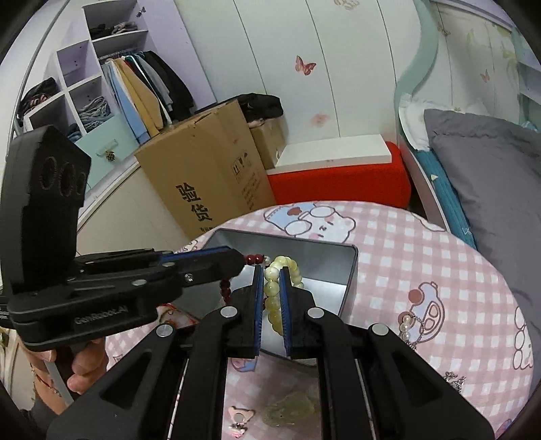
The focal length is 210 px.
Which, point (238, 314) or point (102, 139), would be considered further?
point (102, 139)

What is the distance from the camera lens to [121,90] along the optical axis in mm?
711

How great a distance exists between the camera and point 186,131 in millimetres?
634

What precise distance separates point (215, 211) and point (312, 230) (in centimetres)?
71.2

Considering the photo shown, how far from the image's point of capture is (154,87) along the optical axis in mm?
878

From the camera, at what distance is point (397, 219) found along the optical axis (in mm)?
225

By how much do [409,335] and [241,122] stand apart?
948 mm

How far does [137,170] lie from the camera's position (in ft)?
2.747

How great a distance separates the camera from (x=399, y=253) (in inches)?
7.68

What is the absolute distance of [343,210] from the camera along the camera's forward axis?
26.6cm

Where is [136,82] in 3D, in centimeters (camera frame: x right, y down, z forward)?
(-71.3, -73.1, 75.6)

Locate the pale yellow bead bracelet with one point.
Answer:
(273, 298)

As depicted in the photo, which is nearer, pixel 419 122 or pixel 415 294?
pixel 415 294

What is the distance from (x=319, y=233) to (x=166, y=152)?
0.724 m

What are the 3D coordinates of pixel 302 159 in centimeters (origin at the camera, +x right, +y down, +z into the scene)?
(17.7, -33.1, 110.5)

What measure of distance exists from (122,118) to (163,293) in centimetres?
116.4

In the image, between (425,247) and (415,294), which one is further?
(425,247)

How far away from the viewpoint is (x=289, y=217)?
0.292 m
